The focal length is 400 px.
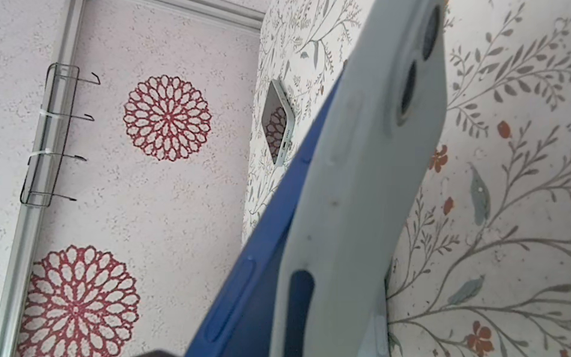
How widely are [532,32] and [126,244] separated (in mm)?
734

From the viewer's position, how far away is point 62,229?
0.736 meters

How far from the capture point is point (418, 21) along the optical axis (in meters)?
0.099

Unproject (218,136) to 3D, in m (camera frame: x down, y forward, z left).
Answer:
(-0.081, 0.859, 0.139)

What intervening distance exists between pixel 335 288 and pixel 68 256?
767mm

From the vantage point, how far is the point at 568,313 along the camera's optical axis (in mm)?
148

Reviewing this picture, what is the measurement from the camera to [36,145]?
0.723 metres

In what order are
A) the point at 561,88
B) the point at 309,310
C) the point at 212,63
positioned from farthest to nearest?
the point at 212,63 > the point at 561,88 > the point at 309,310

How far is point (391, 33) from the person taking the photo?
9.7 centimetres

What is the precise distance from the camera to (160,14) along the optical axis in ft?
2.861

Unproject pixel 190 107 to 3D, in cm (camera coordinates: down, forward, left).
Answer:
(-13.8, 85.4, 19.7)

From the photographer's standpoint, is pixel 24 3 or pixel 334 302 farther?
pixel 24 3

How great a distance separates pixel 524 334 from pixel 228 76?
80.8 centimetres

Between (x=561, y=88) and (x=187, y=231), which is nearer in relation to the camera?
(x=561, y=88)

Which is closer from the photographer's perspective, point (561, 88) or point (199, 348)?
point (199, 348)

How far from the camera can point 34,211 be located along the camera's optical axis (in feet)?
2.308

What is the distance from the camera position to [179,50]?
2.853 feet

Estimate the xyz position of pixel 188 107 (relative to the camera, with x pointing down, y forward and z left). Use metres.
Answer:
(-0.138, 0.853, 0.201)

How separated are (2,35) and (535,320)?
3.027 ft

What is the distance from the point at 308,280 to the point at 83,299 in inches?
30.12

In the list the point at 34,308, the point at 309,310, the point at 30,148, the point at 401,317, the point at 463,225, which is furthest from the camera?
the point at 30,148

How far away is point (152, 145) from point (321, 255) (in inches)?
31.04

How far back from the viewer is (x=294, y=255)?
7.8cm
